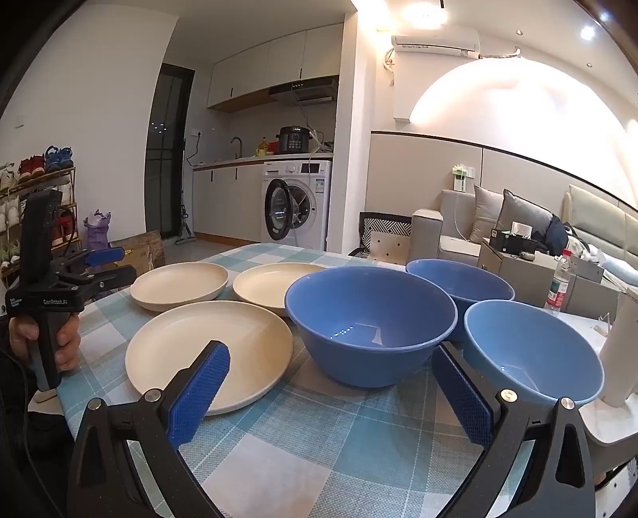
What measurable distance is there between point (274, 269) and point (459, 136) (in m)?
2.139

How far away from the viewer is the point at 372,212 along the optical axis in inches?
88.70

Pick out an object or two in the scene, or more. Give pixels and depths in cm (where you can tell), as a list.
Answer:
- large bowl (371, 322): 29.7 cm
- white kettle (621, 350)

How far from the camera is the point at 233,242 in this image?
244.4cm

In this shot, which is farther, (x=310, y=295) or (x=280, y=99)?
(x=280, y=99)

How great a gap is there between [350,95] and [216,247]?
6.442 ft

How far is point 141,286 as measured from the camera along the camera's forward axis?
36.5 centimetres

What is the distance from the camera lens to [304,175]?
5.842ft

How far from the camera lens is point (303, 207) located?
1.867m

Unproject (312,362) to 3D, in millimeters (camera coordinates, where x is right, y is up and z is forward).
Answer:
(-20, -99, 265)

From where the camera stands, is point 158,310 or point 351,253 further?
point 351,253

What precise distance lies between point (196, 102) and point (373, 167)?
2.310 m

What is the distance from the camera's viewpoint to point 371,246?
2.330 meters

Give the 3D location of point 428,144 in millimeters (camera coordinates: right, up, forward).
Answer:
(878, 1169, 1827)

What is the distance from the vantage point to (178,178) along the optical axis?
2.303 metres

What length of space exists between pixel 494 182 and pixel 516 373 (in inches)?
83.78

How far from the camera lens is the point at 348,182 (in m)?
1.752

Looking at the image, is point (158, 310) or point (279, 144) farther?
point (279, 144)
